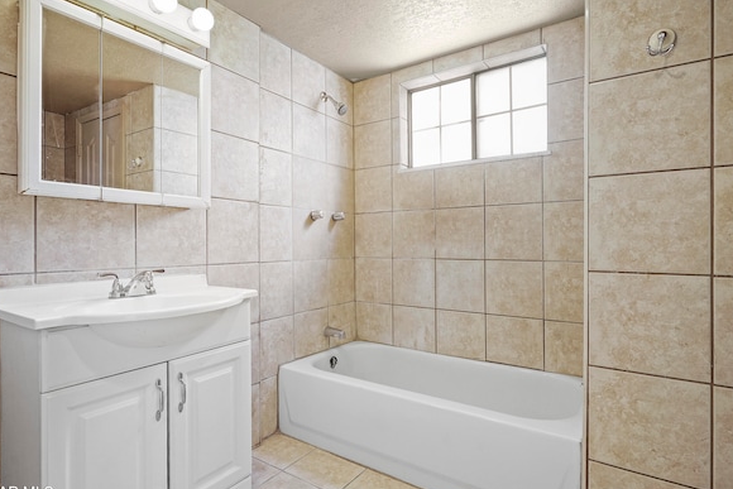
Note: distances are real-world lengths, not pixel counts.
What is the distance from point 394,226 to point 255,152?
1.08 m

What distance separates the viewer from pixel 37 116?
138 centimetres

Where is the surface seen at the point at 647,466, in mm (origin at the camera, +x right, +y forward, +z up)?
(883, 1205, -699)

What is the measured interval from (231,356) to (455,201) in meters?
1.62

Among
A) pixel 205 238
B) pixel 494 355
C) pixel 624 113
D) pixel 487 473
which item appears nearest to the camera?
pixel 624 113

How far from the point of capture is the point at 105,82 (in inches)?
62.1

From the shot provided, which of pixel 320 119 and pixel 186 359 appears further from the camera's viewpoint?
pixel 320 119

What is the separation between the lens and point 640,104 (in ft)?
4.00

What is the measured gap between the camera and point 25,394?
1.17 meters

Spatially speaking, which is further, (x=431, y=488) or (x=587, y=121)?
(x=431, y=488)

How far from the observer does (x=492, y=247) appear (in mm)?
2371

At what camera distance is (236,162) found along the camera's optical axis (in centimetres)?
209

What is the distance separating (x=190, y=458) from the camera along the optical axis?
1457mm

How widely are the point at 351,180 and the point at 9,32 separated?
1.98 meters

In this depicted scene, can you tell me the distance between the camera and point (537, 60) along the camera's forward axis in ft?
7.78

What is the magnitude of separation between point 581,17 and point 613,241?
154cm

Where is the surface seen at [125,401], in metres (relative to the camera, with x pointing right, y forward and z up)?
(-0.79, 1.27, -0.51)

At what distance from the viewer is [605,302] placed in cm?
128

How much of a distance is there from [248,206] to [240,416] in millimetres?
1073

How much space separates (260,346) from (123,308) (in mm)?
974

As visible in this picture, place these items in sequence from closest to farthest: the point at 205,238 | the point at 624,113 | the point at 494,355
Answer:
the point at 624,113
the point at 205,238
the point at 494,355

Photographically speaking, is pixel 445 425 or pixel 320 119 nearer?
pixel 445 425

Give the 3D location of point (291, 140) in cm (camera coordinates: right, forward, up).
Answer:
(-47, 245, 65)
